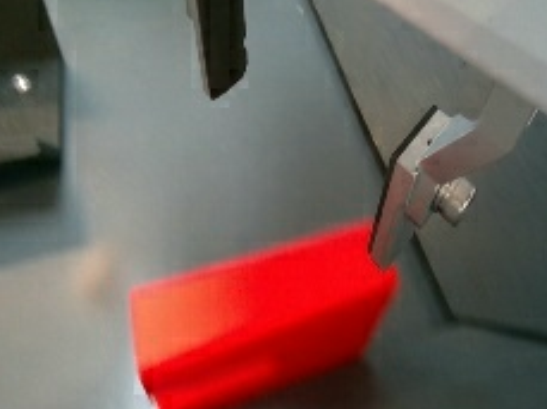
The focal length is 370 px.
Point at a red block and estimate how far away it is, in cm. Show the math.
Pixel: (223, 336)
Opposite edges: (136, 365), (394, 271)
Size in pixels = √((394 − 136)² + (365 − 271)²) = 275 px
Physical size ≈ 10.0 cm
Depth = focal length × physical size ÷ size in pixels = 370 × 10.0 ÷ 275 = 13.5 cm
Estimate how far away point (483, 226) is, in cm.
20.1
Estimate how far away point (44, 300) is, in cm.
19.8
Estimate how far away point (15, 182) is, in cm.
23.0
